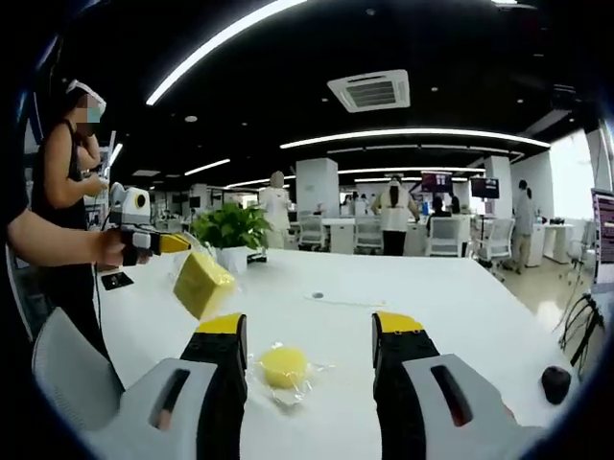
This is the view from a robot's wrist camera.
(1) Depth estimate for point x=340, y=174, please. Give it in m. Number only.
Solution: 6.201
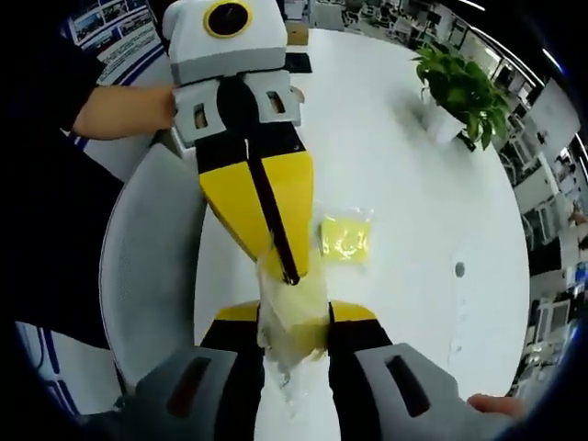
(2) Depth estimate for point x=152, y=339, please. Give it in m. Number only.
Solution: 0.218
